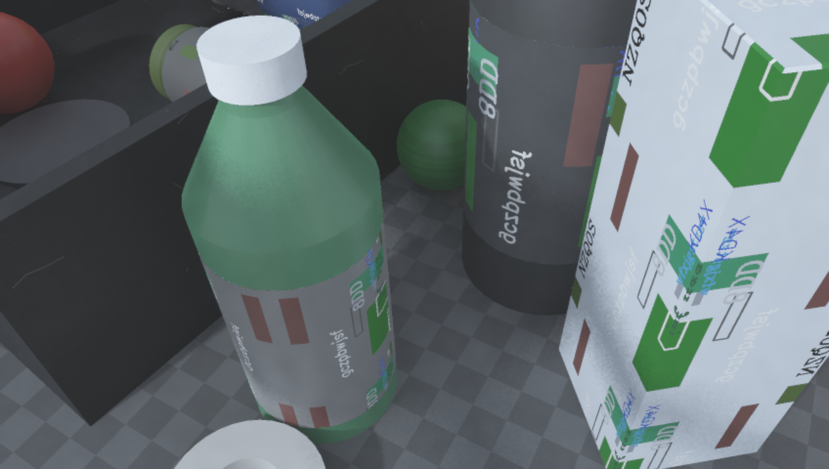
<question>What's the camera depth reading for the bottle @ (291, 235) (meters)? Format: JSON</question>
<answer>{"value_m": 0.198}</answer>
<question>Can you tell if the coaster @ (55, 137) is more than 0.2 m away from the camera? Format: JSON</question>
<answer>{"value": true}</answer>
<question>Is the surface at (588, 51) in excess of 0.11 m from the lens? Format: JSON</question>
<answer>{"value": true}</answer>
